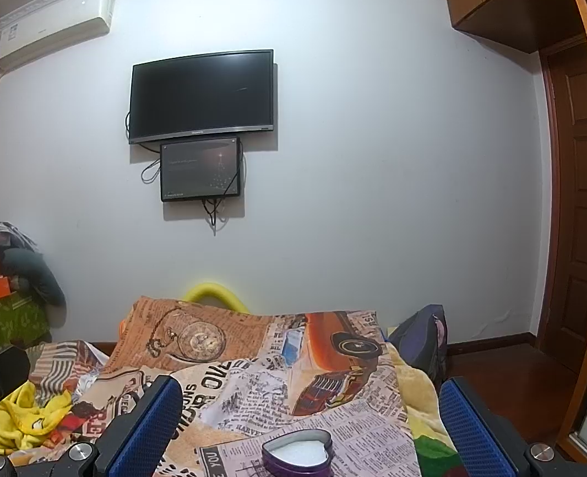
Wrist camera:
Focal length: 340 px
Q1. So how far away from us is point (509, 319) in this picture? No need to be exact.
A1. I'd estimate 1.9 m.

Q2. Camera-to-point (43, 153) range? No need to be exact.
A2. About 1.5 m from the camera.

Q3. Checking: how far is point (244, 457) from my camera right now? No need to be exact.
A3. Roughly 0.4 m from the viewpoint.

Q4. I'd like the distance from the camera to point (413, 137). No need to be exact.
A4. Somewhere near 1.7 m.

Q5. How far apart are point (509, 319) and point (382, 259) in real space, point to point? No need to be exact.
A5. It comes to 1.0 m.

Q6. What's the depth of point (382, 259) in this frame? No need to be exact.
A6. The depth is 1.8 m.

Q7. Checking: how far is point (30, 256) from point (413, 137)? No need to be exact.
A7. They're about 2.1 m apart.

Q8. Give me the depth of point (503, 165). No need to be exact.
A8. Its depth is about 1.8 m.

